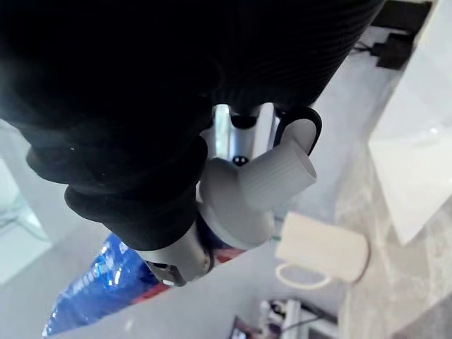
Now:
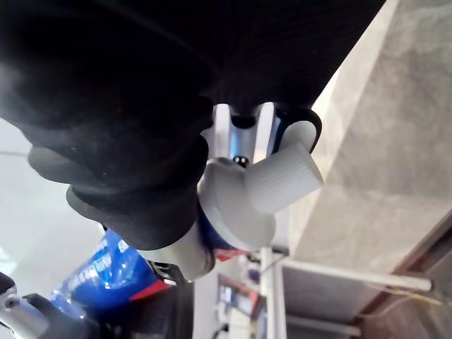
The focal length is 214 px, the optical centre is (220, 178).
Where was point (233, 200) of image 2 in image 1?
moved
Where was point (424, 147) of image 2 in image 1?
out of view
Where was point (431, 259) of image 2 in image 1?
out of view
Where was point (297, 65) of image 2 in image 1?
on the gripper
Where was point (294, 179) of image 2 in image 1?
moved
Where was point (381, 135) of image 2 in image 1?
out of view
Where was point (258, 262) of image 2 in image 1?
[283, 315]
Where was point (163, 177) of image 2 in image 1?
on the gripper
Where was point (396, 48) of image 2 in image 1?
out of view
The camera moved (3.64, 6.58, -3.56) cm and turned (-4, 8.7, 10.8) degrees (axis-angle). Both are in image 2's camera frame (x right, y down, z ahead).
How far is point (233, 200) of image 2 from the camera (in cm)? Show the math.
In image 1: it moved, so can't triangulate
Estimated depth: about 8.4 cm
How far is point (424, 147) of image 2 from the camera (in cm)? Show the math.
In image 1: out of view, so can't triangulate
Estimated depth: about 17.5 cm
